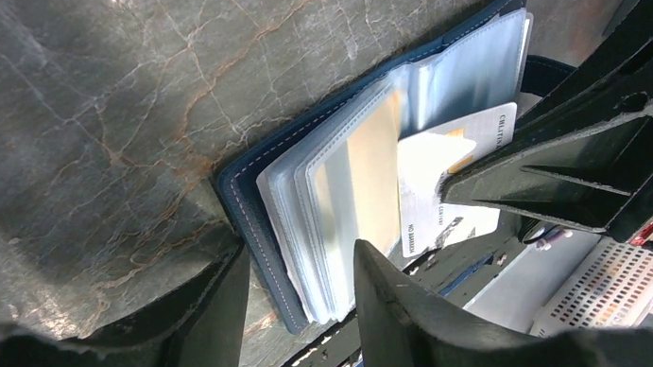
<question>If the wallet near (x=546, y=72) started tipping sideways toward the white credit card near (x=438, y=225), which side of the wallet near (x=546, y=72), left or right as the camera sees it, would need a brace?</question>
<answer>left</answer>
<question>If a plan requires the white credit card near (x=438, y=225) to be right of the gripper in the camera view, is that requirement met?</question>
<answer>yes</answer>
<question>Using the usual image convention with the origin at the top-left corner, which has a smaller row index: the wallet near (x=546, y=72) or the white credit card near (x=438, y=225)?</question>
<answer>the wallet</answer>
